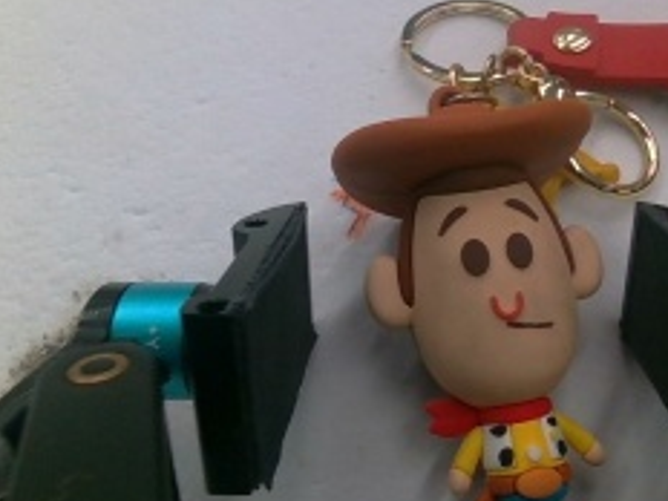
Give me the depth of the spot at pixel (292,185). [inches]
Somewhere near 4.9 in.
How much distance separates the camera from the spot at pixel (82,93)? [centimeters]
Around 14.0 cm.
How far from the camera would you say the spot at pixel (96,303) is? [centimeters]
8.1 cm.
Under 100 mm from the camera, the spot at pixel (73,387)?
yes
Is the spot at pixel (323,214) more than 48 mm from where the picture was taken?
yes
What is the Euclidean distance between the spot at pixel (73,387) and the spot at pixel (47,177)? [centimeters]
I'd say 7.8 cm.
